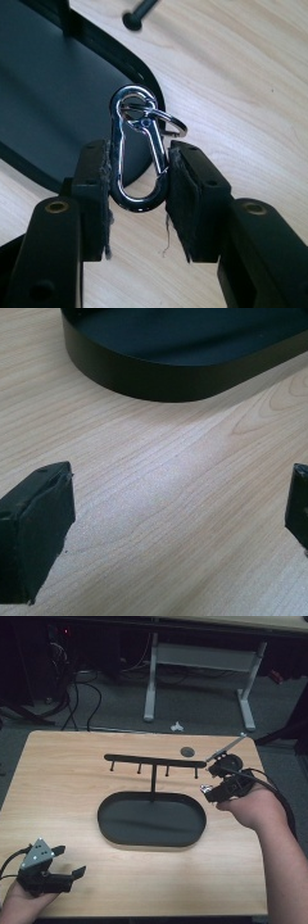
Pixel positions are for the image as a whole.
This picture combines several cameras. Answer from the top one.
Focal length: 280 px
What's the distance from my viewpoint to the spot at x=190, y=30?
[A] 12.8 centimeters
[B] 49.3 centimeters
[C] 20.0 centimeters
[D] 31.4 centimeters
D
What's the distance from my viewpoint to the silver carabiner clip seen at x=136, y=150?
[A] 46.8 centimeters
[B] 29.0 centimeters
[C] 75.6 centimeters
B
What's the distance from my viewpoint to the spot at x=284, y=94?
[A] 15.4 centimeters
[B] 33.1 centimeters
B
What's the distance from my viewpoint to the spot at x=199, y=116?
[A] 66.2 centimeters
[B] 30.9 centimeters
B
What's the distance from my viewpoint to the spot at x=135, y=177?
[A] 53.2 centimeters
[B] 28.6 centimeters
B
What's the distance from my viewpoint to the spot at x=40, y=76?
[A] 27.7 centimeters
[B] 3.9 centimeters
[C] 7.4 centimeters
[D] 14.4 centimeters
A
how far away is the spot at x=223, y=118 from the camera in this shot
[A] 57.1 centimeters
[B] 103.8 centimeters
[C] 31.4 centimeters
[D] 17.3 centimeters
C
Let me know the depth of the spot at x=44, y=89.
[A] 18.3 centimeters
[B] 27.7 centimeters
B
